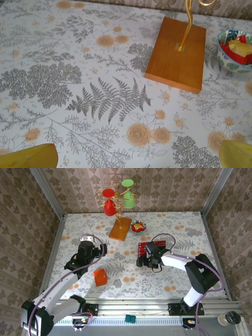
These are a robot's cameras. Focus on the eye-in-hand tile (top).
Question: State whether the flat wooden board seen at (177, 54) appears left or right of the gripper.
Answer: right

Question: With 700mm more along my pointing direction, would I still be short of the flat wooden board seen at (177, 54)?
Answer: no

